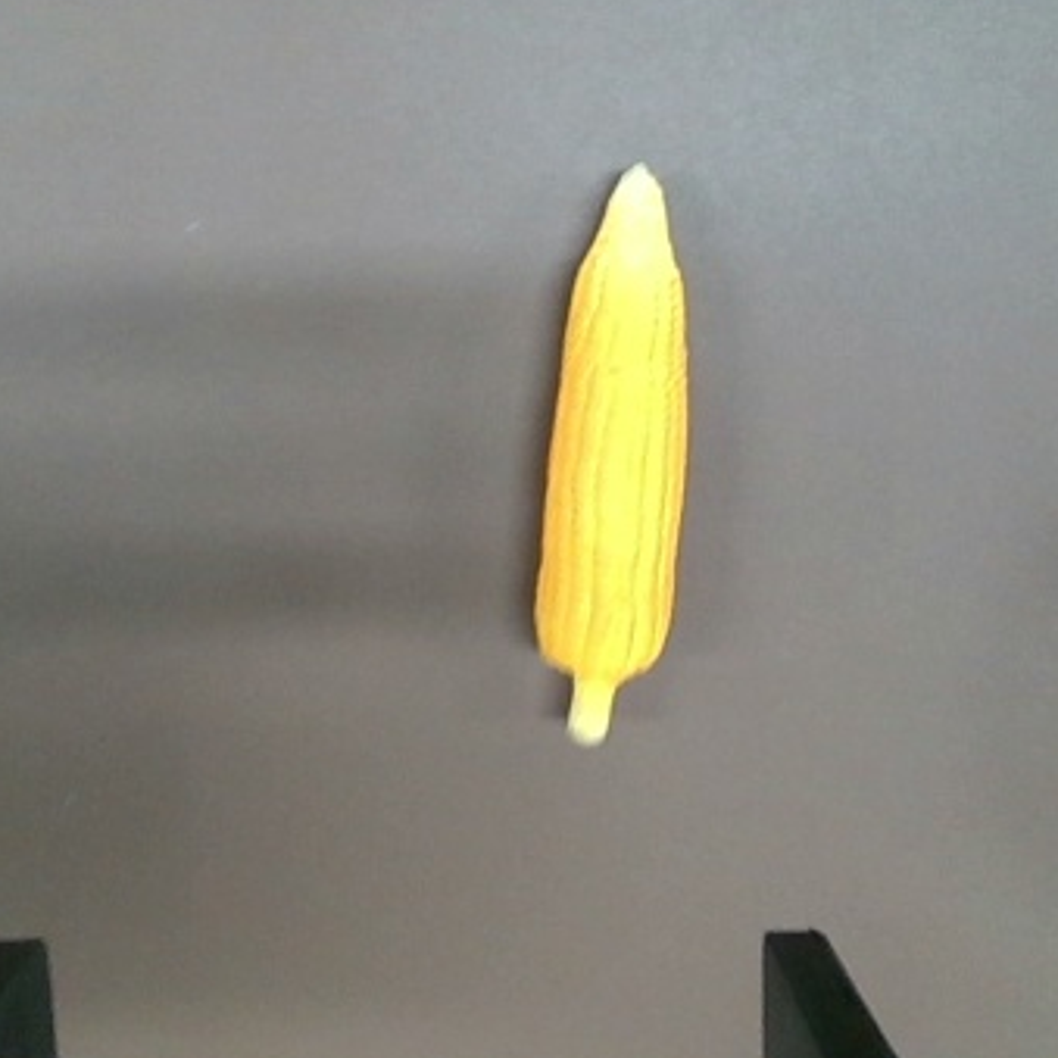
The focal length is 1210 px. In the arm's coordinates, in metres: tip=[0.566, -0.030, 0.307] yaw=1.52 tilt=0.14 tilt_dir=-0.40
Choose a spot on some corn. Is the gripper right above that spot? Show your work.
Corn: at (619, 413)
Going straight down, the gripper lands at: (492, 471)
Offset right in the picture ≈ 0.046 m
Offset up in the picture ≈ 0.027 m
Picture right, in the arm's axes = (cos(yaw), sin(yaw)) = (cos(1.52), sin(1.52)) = (0.051, 0.999)
Picture up, in the arm's axes = (-sin(yaw), cos(yaw)) = (-0.999, 0.051)
Move = offset right · picture right + offset up · picture up = 0.046 · (0.051, 0.999) + 0.027 · (-0.999, 0.051) = (-0.025, 0.047) m
New position = tip + move = (0.566, -0.030) + (-0.025, 0.047) = (0.541, 0.017) m
Length of the move = √((-0.025)² + 0.047²) = 0.053 m
Lined up (within 0.02 m)? 0.053 ≥ 0.02, so no
